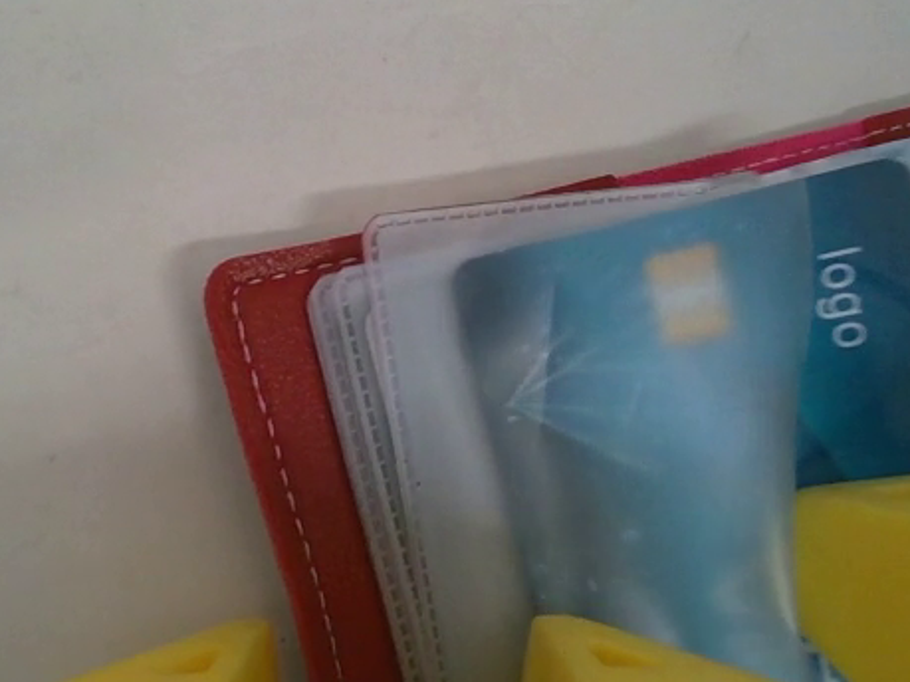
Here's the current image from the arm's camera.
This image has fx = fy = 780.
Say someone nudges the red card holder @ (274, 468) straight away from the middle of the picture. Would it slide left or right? left
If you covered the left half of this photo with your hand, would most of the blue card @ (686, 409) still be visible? yes
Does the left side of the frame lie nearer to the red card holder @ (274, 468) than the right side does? yes
